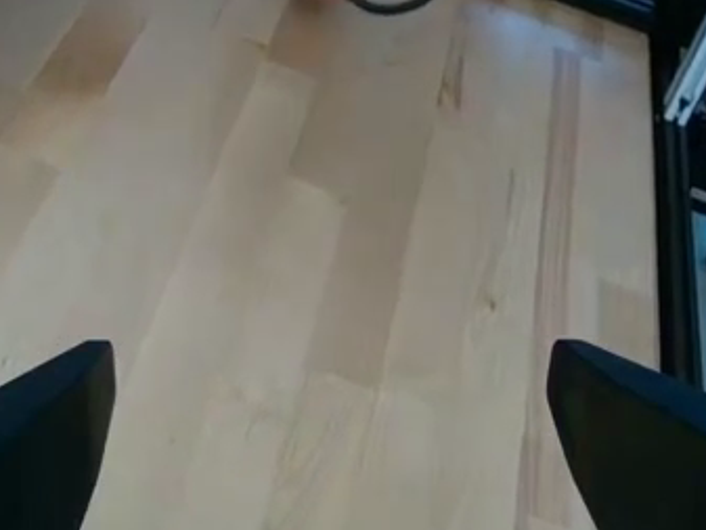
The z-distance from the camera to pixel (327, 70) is 20.8 inches.
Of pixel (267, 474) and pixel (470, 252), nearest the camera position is pixel (267, 474).
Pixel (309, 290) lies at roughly 17.0 inches from the camera.
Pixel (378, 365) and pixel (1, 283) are 9.0 inches apart.
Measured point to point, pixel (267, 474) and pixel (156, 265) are 5.6 inches apart.
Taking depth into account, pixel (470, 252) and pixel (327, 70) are 7.1 inches apart.
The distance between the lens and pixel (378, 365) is 16.6 inches.
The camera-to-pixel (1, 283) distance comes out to 14.6 inches.
